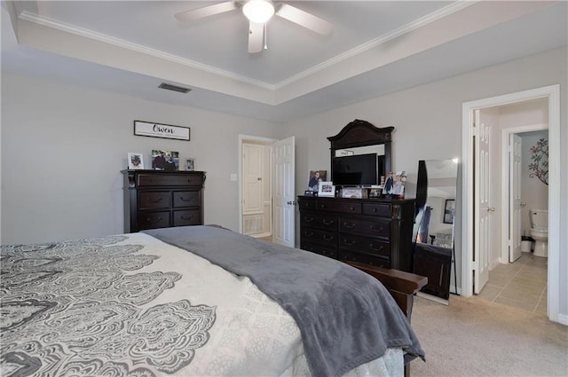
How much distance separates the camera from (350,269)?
4.33ft

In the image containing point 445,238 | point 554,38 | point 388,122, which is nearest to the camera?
point 554,38

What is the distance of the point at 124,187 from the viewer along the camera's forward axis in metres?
3.55

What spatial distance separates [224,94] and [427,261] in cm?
316

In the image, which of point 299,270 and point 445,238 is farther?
point 445,238

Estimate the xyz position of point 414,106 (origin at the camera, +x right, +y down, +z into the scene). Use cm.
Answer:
(160, -100, 333)

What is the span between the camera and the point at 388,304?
3.90ft

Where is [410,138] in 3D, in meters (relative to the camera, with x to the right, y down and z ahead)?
(1.56, -0.61, 3.38)

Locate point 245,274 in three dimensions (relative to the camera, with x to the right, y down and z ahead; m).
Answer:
(-0.17, 0.38, 1.19)

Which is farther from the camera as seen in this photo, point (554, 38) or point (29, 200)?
point (29, 200)

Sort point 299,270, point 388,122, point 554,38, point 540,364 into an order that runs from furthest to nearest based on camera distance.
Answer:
point 388,122 → point 554,38 → point 540,364 → point 299,270

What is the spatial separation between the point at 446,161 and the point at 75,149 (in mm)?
4299

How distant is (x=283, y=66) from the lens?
3.34 m

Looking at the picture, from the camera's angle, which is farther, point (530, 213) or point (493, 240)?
point (530, 213)

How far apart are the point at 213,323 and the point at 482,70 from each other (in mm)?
3417

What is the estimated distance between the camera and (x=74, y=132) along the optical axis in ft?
10.7

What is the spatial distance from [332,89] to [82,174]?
127 inches

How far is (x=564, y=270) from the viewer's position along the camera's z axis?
7.82 feet

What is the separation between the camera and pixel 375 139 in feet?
12.0

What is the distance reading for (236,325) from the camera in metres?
0.83

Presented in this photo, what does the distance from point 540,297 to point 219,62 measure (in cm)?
439

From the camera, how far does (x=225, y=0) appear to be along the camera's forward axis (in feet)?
7.35

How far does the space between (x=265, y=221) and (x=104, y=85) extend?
413cm
